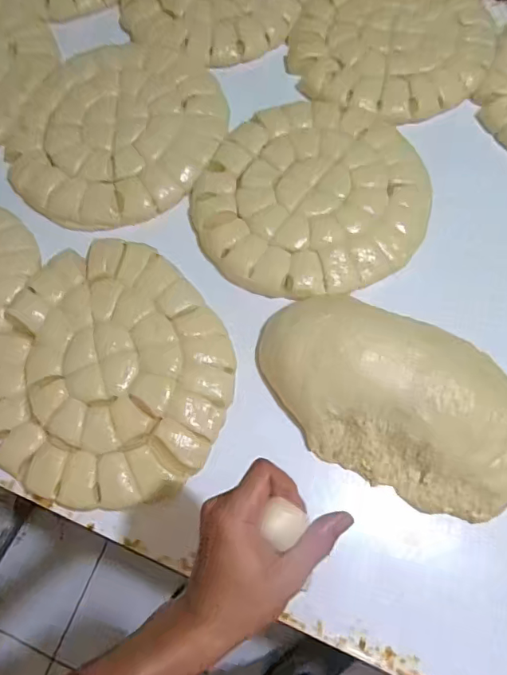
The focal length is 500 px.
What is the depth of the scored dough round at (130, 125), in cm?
74.0
